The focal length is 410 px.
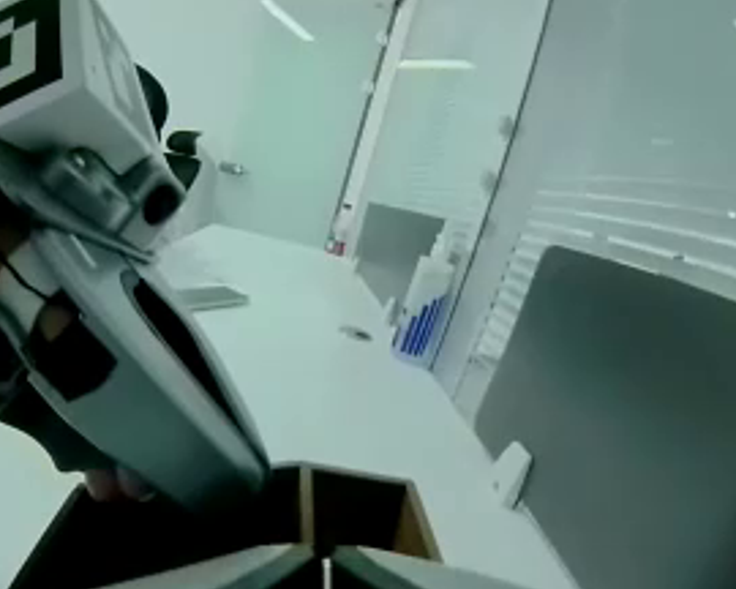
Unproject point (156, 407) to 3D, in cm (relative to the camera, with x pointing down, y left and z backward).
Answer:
(3.1, 5.8, -10.1)

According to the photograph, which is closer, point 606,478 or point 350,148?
point 606,478

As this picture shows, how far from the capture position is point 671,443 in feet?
0.794

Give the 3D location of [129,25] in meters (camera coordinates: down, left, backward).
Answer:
(-1.880, 1.565, -2.305)

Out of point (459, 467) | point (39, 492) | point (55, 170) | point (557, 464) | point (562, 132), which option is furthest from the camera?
point (562, 132)

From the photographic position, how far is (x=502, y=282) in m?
0.578

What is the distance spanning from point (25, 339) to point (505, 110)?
759 mm

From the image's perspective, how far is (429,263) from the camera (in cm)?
70.6

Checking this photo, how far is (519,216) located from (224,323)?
0.495 metres

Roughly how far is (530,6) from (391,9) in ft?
7.010

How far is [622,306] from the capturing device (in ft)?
1.065

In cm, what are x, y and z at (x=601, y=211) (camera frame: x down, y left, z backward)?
(-9.2, -25.1, -42.0)

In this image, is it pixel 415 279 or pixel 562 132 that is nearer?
pixel 562 132

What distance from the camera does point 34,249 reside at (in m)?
0.094

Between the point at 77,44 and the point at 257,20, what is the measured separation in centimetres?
291.1

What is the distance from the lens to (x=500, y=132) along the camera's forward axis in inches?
27.19

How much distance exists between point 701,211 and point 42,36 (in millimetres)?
422

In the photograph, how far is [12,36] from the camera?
3.46 inches

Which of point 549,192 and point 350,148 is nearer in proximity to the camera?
point 549,192

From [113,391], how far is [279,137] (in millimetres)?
2729

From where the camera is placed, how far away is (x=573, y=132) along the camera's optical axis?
1.620 feet

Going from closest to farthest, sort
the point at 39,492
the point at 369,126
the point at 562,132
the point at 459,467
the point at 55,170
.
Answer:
the point at 55,170 < the point at 39,492 < the point at 459,467 < the point at 562,132 < the point at 369,126

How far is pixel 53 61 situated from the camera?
8.8 centimetres
